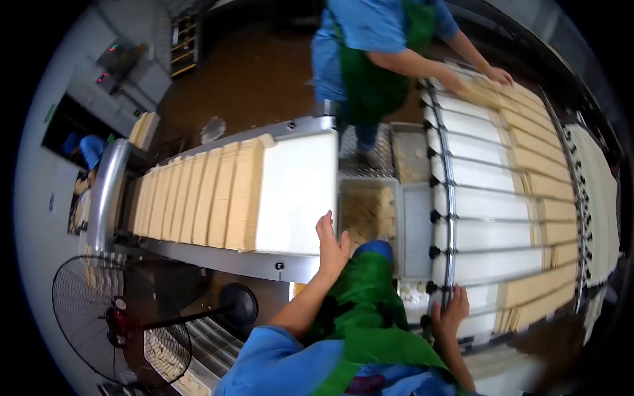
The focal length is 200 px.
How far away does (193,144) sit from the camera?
198.2 centimetres

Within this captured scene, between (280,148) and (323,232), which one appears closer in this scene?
(323,232)

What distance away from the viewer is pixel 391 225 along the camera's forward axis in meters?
1.334

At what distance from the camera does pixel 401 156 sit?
4.869 ft

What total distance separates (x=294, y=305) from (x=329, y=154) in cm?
43.9

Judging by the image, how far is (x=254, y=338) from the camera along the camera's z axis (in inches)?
10.42

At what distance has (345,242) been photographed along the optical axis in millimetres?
469

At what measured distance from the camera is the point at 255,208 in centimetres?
63.3

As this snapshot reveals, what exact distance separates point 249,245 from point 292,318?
0.309 m

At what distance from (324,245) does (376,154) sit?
121.1cm

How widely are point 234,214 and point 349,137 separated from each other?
1213 mm

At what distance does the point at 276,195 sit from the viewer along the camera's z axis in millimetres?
627

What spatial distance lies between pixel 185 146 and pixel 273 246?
86.49 inches

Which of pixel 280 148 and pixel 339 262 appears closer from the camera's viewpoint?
pixel 339 262

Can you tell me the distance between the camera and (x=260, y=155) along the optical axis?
0.670 m

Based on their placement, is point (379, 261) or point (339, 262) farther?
point (379, 261)

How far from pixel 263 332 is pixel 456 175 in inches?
23.59

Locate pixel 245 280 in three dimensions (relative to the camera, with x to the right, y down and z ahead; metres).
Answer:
(-0.597, 0.568, 1.402)

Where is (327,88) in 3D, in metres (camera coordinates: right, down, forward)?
(0.015, -0.498, 0.754)

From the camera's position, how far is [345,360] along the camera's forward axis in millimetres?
204

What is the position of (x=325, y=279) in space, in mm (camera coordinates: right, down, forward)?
(5, 160, 422)
